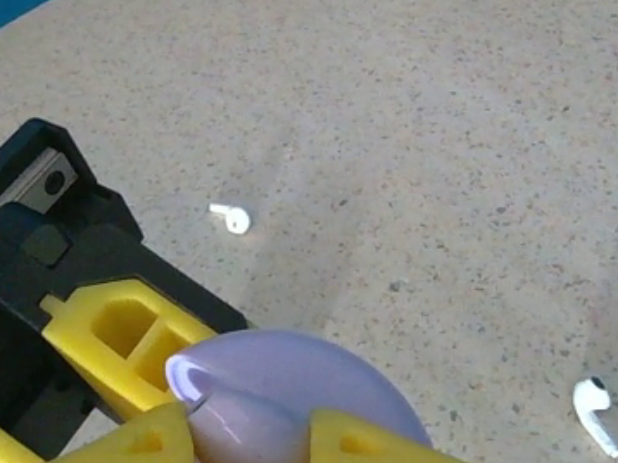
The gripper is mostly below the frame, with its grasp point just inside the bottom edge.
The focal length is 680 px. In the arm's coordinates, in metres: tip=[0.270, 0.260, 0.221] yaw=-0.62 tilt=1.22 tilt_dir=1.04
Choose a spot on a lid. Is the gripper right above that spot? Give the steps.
Lid: pixel (337, 379)
Spot straight below the gripper: (254, 446)
Offset right in the picture ≈ 0.012 m
Offset up in the picture ≈ 0.010 m
Picture right, in the arm's axes = (cos(yaw), sin(yaw)) = (cos(-0.62), sin(-0.62)) = (0.814, -0.581)
Picture up, in the arm's axes = (-sin(yaw), cos(yaw)) = (0.581, 0.814)
Move = offset right × picture right + offset up × picture up = 0.012 × (0.814, -0.581) + 0.010 × (0.581, 0.814) = (0.016, 0.001) m
Goal = tip + move = (0.270, 0.260) + (0.016, 0.001) = (0.286, 0.261) m
Distance to move = √(0.016² + 0.001²) = 0.016 m
Lined up (within 0.02 m)? 0.016 < 0.02, so yes
